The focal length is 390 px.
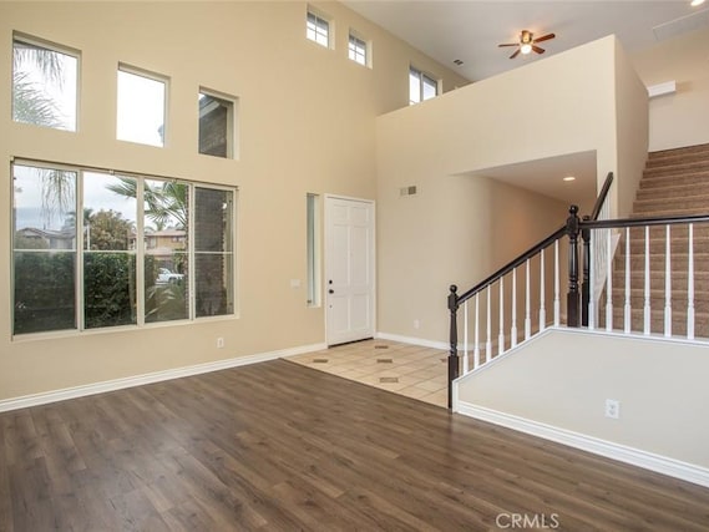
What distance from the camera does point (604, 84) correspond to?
446cm

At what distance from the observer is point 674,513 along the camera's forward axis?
216 cm

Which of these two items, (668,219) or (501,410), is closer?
(668,219)

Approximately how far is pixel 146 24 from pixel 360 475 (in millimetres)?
5275

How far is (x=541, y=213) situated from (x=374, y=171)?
348 centimetres

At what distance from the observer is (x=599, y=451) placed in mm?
2825

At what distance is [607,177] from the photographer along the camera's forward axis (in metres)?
4.35

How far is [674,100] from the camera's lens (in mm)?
7670

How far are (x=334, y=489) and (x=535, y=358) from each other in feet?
6.07

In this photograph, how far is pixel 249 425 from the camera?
3.37 metres

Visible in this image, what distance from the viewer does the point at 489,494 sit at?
2361 mm

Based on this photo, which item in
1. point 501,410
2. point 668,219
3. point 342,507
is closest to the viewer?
point 342,507

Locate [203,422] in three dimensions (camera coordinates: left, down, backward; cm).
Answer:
(133, 139, -342)

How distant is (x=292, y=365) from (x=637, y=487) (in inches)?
153

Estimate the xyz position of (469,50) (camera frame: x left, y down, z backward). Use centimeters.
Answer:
(-241, -454, -816)

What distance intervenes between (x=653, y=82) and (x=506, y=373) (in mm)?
8108

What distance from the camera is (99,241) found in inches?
170

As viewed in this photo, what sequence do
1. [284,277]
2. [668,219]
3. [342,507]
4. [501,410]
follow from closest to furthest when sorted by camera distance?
[342,507] < [668,219] < [501,410] < [284,277]

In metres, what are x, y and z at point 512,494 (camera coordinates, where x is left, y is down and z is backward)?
(-0.96, 1.39, -2.36)

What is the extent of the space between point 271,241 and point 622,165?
4.56m

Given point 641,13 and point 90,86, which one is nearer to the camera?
point 90,86

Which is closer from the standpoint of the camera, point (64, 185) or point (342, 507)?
point (342, 507)

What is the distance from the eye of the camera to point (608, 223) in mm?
2901
